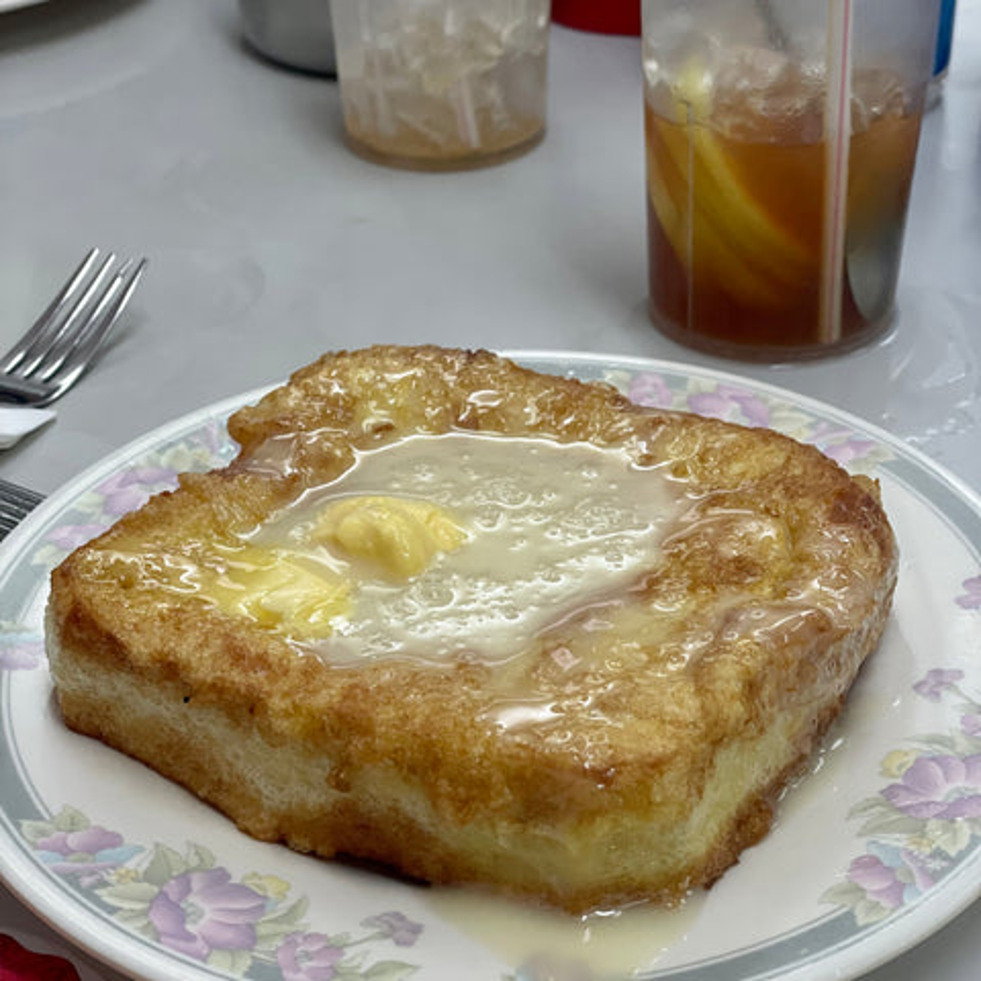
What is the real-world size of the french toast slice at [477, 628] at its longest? 13.4 cm
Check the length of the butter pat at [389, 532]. 2.5 cm
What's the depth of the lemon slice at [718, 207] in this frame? 54.6 cm
